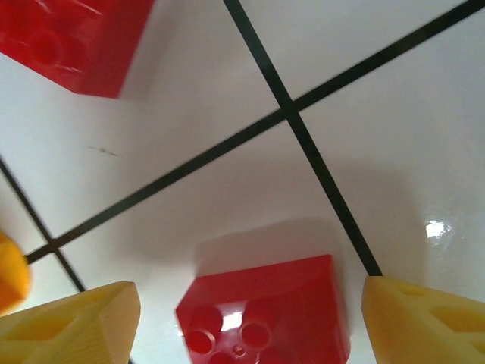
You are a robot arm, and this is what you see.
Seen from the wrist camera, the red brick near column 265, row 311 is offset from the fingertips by 0.5 cm right.
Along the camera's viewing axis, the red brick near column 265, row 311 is 8.4 cm out.
